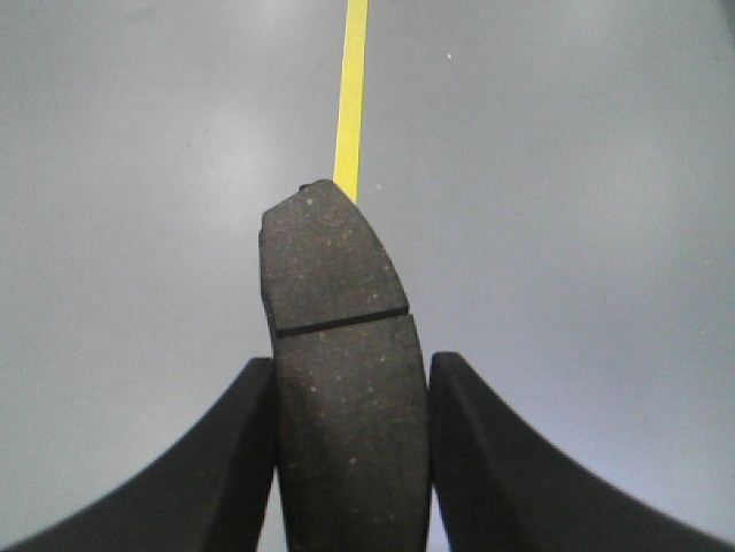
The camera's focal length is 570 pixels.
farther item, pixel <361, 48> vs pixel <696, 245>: pixel <361, 48>
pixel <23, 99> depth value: 1.5 metres
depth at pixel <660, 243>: 1.2 metres
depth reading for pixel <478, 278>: 1.2 metres
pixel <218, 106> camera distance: 1.4 metres
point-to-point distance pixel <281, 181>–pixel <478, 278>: 0.5 metres
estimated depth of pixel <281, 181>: 1.3 metres
